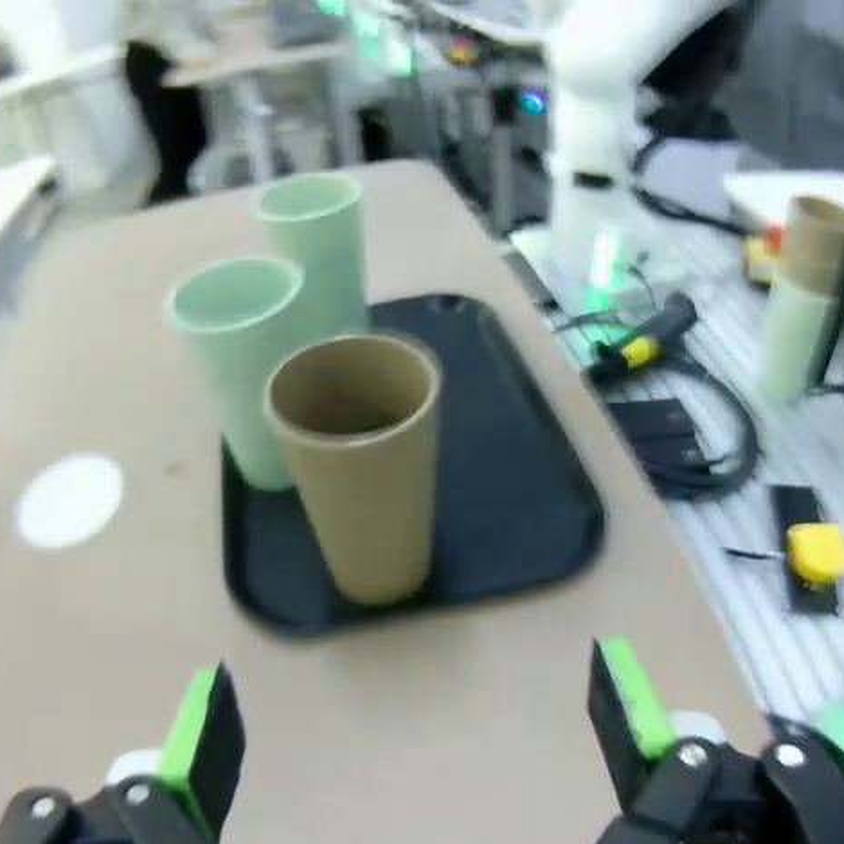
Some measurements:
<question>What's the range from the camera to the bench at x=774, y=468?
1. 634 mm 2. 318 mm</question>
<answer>1.</answer>
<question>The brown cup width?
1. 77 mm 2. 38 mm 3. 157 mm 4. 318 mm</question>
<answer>1.</answer>
